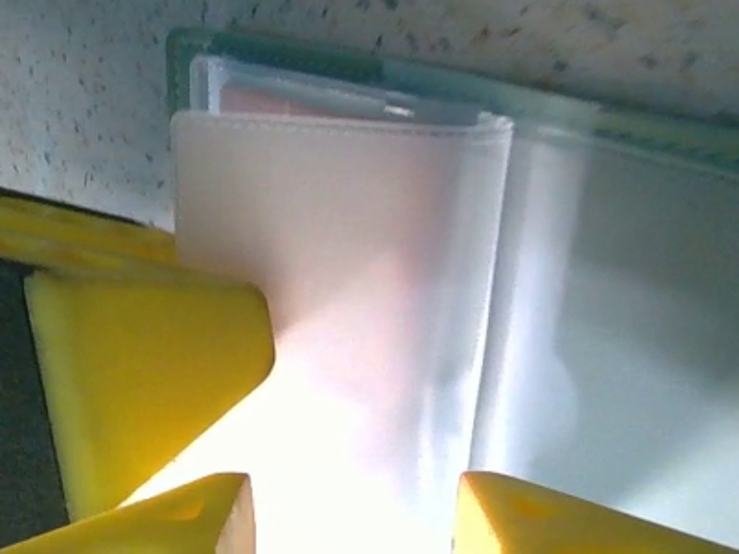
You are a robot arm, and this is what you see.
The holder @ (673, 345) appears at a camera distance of 0.106 m.
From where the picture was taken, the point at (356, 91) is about 0.135 m away.
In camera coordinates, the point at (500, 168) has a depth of 0.117 m.
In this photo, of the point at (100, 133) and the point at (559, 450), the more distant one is the point at (100, 133).
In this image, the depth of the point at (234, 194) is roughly 0.114 m.
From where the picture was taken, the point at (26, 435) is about 0.089 m away.
